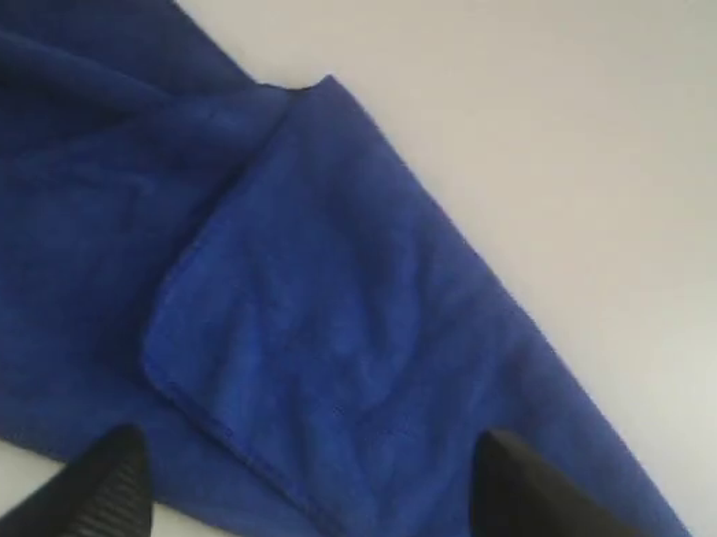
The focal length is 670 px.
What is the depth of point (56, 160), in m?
0.27
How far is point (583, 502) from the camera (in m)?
0.09
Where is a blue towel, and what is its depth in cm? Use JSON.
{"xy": [126, 232], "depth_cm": 26.4}
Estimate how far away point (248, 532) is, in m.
0.24
